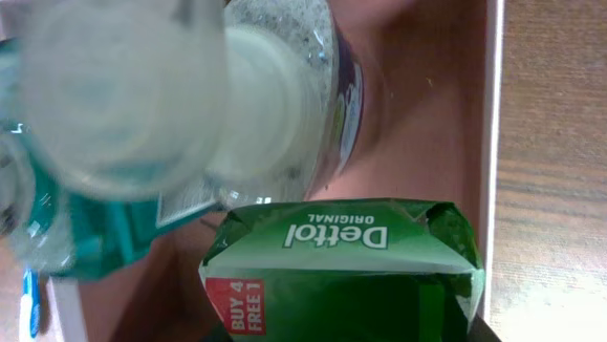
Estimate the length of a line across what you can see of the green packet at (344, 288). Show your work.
Real size ~ 5.1 cm
Opposite edges: (206, 288), (482, 288)
Size in the image = 482 - 206 = 276 px
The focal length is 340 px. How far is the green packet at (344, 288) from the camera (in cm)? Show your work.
Depth = focal length * real size / size in the image = 340 * 5.1 / 276 = 6.3 cm
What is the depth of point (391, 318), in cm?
6.2
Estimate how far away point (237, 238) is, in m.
0.071
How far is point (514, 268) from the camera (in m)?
0.208
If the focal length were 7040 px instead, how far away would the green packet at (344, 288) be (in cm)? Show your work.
Depth = focal length * real size / size in the image = 7040 * 5.1 / 276 = 130.1 cm
